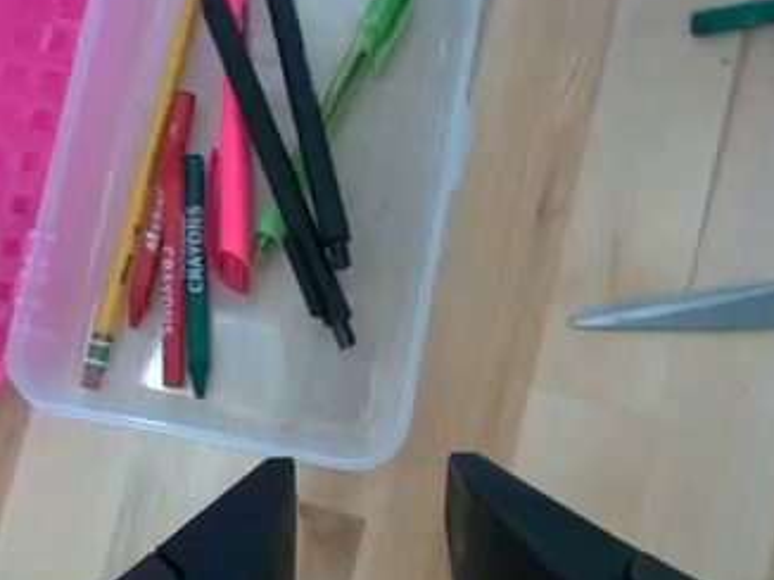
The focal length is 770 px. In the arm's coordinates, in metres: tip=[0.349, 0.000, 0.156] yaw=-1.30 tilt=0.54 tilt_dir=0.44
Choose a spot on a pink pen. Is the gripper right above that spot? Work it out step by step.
Pink pen: at (233, 188)
Going straight down, the gripper lands at: (384, 498)
Error right in the image ≈ -0.050 m
Error up in the image ≈ 0.107 m
Image right, in the arm's axes = (cos(yaw), sin(yaw)) = (cos(-1.30), sin(-1.30)) = (0.267, -0.964)
Image up, in the arm's axes = (-sin(yaw), cos(yaw)) = (0.964, 0.267)
Move = error right * image right + error up * image up = -0.050 * (0.267, -0.964) + 0.107 * (0.964, 0.267) = (0.090, 0.077) m
New position = tip + move = (0.349, 0.000) + (0.090, 0.077) = (0.439, 0.077) m
Distance to move = sqrt(0.090^2 + 0.077^2) = 0.118 m
Lined up (within 0.02 m)? 0.118 >= 0.02, so no
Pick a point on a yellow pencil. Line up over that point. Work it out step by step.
Yellow pencil: at (112, 305)
Going straight down, the gripper lands at: (384, 498)
Error right in the image ≈ -0.095 m
Error up in the image ≈ 0.068 m
Image right, in the arm's axes = (cos(yaw), sin(yaw)) = (cos(-1.30), sin(-1.30)) = (0.267, -0.964)
Image up, in the arm's axes = (-sin(yaw), cos(yaw)) = (0.964, 0.267)
Move = error right * image right + error up * image up = -0.095 * (0.267, -0.964) + 0.068 * (0.964, 0.267) = (0.040, 0.110) m
New position = tip + move = (0.349, 0.000) + (0.040, 0.110) = (0.389, 0.110) m
Distance to move = sqrt(0.040^2 + 0.110^2) = 0.117 m
Lined up before moving (within 0.02 m)? 0.117 >= 0.02, so no
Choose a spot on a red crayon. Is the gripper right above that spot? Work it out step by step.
Red crayon: at (181, 122)
Going straight down, the gripper lands at: (384, 498)
Error right in the image ≈ -0.070 m
Error up in the image ≈ 0.136 m
Image right, in the arm's axes = (cos(yaw), sin(yaw)) = (cos(-1.30), sin(-1.30)) = (0.267, -0.964)
Image up, in the arm's axes = (-sin(yaw), cos(yaw)) = (0.964, 0.267)
Move = error right * image right + error up * image up = -0.070 * (0.267, -0.964) + 0.136 * (0.964, 0.267) = (0.112, 0.104) m
New position = tip + move = (0.349, 0.000) + (0.112, 0.104) = (0.461, 0.104) m
Distance to move = sqrt(0.112^2 + 0.104^2) = 0.153 m
Lined up (within 0.02 m)? 0.153 >= 0.02, so no
